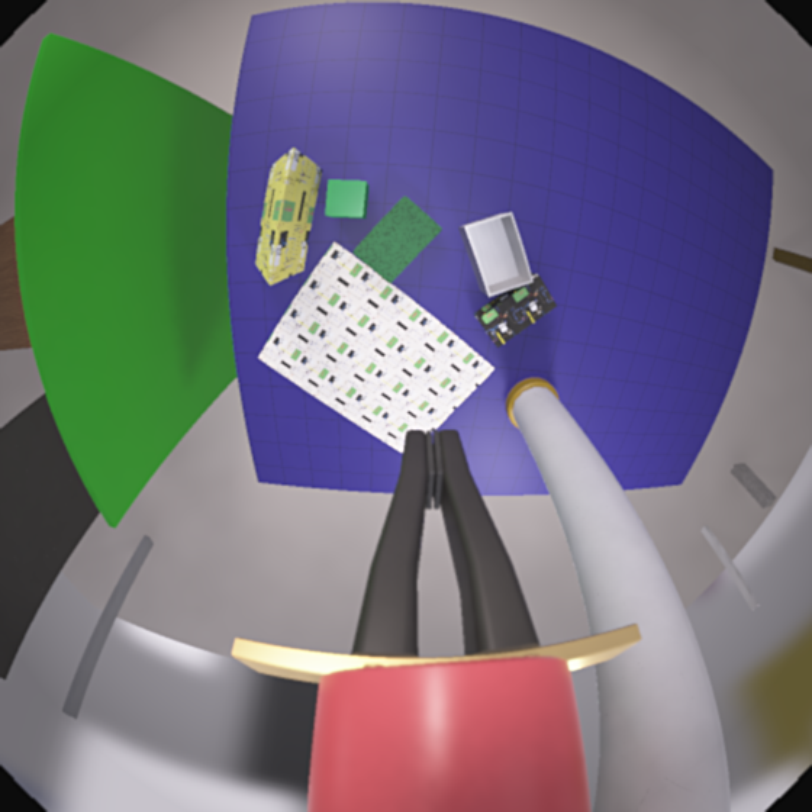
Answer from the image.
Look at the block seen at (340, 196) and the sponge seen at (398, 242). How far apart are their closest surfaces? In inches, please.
0.7
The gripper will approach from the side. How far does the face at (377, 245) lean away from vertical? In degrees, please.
90
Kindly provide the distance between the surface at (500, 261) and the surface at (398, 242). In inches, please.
5.7
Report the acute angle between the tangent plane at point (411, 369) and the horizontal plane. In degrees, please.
0
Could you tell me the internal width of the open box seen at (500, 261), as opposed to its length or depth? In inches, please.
2.3
